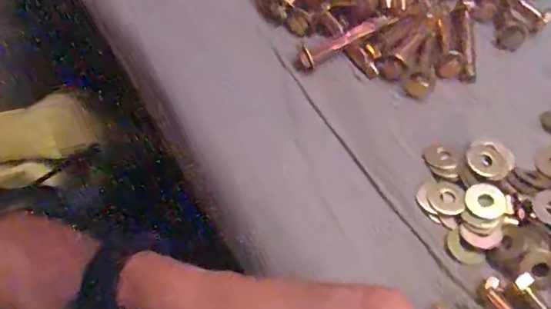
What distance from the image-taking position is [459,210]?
0.860 ft

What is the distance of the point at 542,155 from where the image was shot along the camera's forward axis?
289 mm

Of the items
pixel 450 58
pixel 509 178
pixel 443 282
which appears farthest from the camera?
pixel 450 58

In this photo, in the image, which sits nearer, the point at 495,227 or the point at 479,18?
the point at 495,227

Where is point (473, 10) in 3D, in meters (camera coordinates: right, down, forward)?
(0.139, -0.102, 0.333)

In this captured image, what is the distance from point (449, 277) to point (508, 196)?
60mm

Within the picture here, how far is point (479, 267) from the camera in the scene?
0.247 metres

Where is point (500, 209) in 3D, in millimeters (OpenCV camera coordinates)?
(124, 30, 261)

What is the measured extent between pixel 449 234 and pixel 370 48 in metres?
0.133

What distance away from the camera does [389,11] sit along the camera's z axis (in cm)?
33.0

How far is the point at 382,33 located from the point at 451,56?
0.158 ft

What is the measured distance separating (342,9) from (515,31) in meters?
0.123

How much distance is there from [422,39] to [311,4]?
8.0 centimetres

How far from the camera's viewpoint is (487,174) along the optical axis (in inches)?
10.78

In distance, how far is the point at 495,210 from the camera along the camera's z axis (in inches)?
10.24

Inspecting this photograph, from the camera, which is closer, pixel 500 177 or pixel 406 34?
pixel 500 177

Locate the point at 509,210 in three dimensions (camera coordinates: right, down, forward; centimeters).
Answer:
(12.9, 3.1, 26.1)

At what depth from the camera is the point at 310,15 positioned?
0.333m

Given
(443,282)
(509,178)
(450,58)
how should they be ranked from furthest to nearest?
(450,58) → (509,178) → (443,282)

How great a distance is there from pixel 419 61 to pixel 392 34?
27mm

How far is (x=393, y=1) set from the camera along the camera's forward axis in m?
0.330

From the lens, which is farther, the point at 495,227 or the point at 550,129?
the point at 550,129

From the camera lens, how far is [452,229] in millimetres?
259
